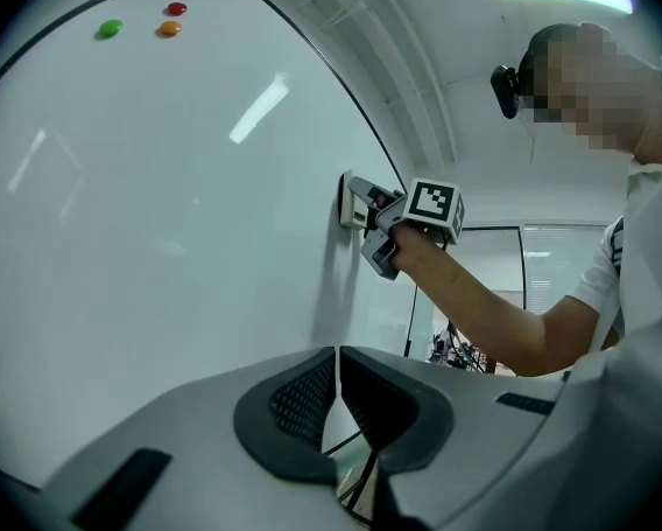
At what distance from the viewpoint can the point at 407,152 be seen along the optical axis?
213.5 cm

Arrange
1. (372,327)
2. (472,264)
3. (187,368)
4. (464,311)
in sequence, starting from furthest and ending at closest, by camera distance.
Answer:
1. (472,264)
2. (372,327)
3. (464,311)
4. (187,368)

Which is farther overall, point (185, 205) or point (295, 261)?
point (295, 261)

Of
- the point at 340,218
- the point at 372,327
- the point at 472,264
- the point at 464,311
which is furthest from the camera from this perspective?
the point at 472,264

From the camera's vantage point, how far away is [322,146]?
0.952 ft

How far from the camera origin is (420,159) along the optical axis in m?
2.223

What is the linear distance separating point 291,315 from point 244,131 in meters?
0.262

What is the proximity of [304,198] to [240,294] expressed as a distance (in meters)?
0.169

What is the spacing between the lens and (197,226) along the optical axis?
15.6 centimetres

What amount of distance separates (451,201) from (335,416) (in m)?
0.474

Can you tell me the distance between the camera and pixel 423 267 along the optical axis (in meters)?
0.226

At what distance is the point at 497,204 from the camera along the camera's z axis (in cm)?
159.8

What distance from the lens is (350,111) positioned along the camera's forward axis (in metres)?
0.358

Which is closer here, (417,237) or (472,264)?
(417,237)

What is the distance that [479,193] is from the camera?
173.8cm

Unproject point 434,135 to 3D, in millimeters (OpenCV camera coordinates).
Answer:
(1260, -1603, 1678)

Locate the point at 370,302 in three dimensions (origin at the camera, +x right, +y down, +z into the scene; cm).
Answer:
(9.8, 9.4, 43.2)

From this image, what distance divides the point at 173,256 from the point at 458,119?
2796 millimetres

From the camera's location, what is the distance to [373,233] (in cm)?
27.1

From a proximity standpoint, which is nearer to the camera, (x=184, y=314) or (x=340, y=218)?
(x=184, y=314)

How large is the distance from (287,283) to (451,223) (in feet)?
0.758

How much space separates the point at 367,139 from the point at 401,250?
37.1 cm

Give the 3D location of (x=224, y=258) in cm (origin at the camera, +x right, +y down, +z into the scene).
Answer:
(-11.8, -0.8, 18.0)
